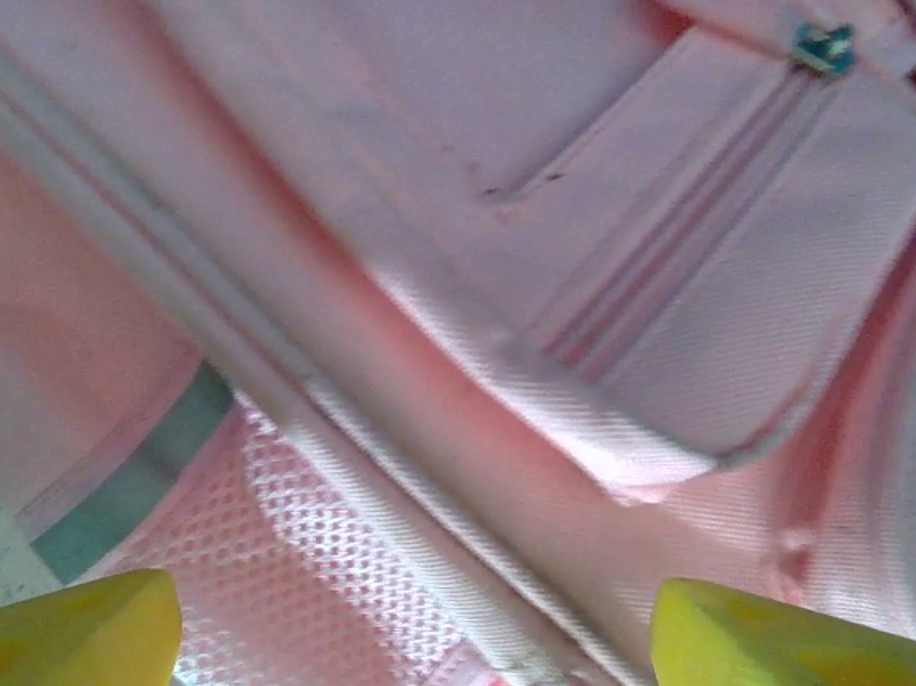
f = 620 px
Is the gripper's aim off the backpack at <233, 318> by no more than 0.02 m?
no
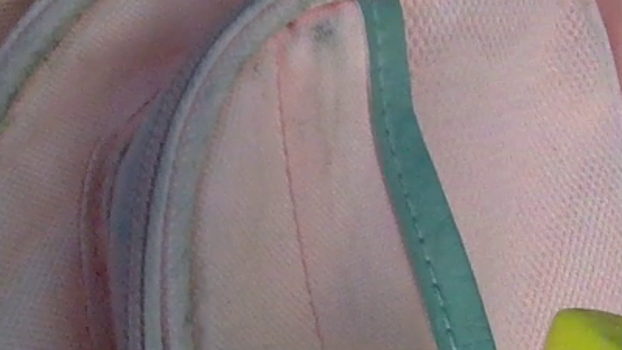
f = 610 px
Is the gripper's aim off the backpack at <223, 151> by no more than 0.043 m?
yes
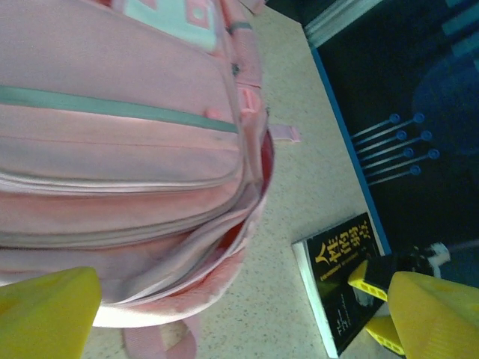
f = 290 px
Is the gripper's aim off the backpack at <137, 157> by no more than 0.04 m?
no
